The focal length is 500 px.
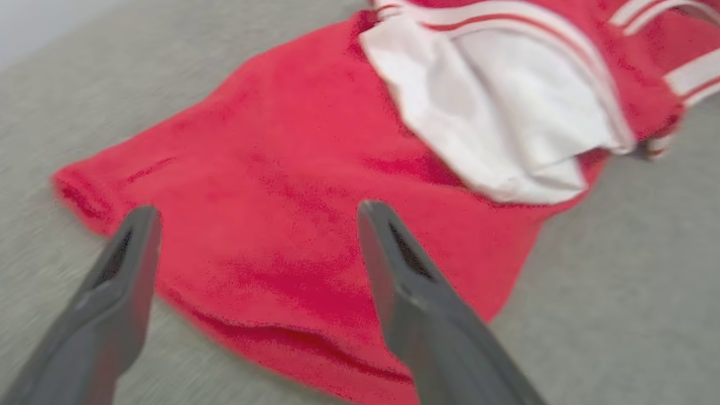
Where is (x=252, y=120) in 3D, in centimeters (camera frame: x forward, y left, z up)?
(24.7, 5.5, 4.2)

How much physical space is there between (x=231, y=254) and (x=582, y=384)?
0.143m

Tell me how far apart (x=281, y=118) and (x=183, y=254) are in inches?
3.42

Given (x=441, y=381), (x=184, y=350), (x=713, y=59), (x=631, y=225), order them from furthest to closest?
(x=713, y=59)
(x=631, y=225)
(x=184, y=350)
(x=441, y=381)

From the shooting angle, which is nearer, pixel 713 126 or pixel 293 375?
pixel 293 375

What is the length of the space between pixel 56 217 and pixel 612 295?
24.7 cm

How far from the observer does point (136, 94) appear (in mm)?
260

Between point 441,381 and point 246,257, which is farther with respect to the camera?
point 246,257

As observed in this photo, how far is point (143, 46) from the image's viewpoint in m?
0.284

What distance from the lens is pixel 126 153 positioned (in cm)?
22.3

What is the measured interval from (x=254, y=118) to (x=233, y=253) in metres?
0.077

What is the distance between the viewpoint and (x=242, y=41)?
300mm

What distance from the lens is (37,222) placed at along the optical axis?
0.670 feet

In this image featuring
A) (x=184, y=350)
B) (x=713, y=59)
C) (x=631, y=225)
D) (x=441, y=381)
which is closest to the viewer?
(x=441, y=381)

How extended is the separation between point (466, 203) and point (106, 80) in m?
0.207

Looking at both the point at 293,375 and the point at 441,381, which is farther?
the point at 293,375

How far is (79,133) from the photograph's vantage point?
0.778 ft

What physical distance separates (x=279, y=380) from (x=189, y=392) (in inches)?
1.29

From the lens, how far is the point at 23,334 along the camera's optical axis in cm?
17.6

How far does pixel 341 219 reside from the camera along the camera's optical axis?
8.72 inches

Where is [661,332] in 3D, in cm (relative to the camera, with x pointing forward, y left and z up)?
(23.6, -12.2, -5.3)

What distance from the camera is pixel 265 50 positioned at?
0.277m

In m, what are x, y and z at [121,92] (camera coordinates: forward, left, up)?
(0.260, 0.135, 0.062)
